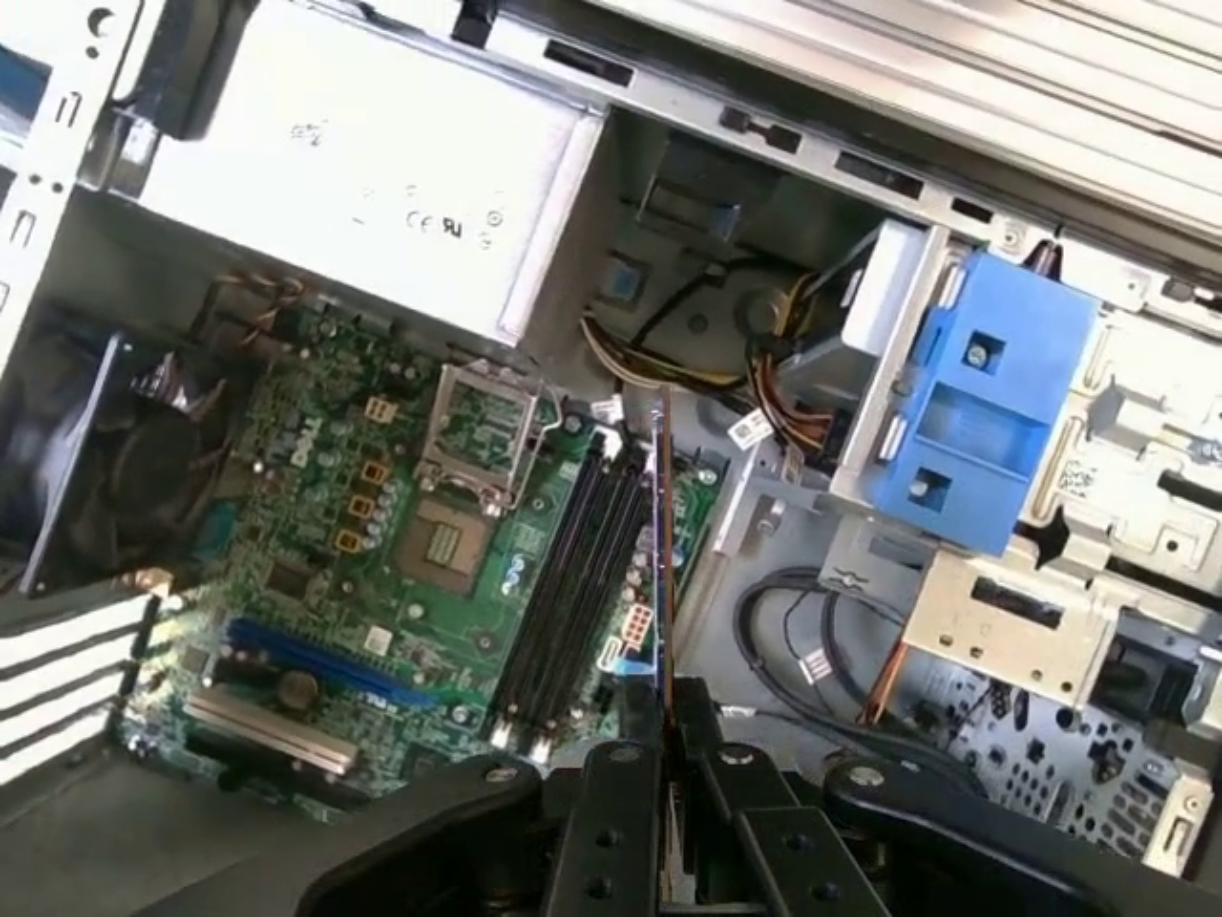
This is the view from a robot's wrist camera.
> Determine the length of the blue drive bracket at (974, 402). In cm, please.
8.2 centimetres end to end.
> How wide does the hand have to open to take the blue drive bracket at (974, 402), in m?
Just about 0.045 metres.
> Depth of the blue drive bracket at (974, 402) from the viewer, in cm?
It's about 22.4 centimetres away.
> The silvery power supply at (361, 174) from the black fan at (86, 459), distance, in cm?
About 13.0 centimetres.
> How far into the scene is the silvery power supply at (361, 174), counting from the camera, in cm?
Somewhere near 23.3 centimetres.
